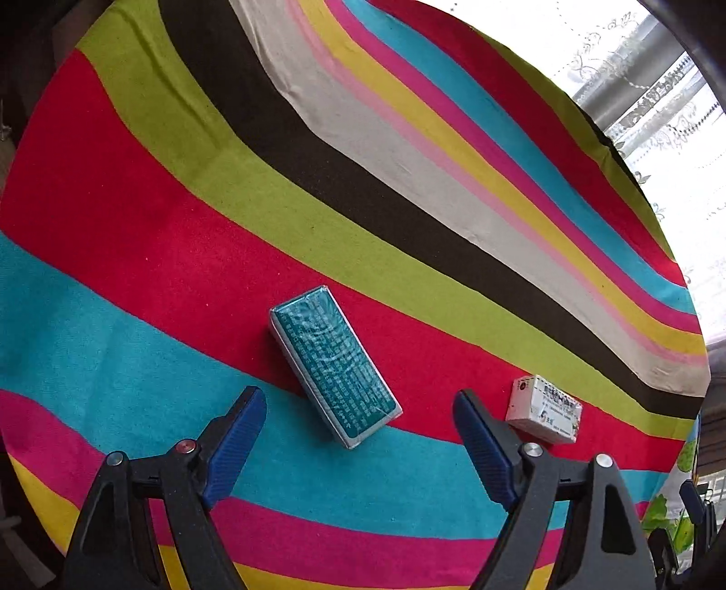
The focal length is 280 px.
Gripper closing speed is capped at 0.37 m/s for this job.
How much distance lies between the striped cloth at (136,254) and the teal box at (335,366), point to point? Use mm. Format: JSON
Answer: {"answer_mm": 108}
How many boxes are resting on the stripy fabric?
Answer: There are two boxes on the fabric.
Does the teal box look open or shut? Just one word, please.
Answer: Shut
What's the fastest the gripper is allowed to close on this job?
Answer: The gripper may close at up to 0.37 m/s.
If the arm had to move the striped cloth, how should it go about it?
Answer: Clear anything off it first, then pinch an edge and lift slowly so it doesn't bunch up or snag.
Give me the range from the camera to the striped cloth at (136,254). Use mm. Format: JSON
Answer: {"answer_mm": 98}
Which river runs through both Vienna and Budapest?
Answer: The Danube runs through both cities.
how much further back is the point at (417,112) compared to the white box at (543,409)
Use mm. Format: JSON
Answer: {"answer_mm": 59}
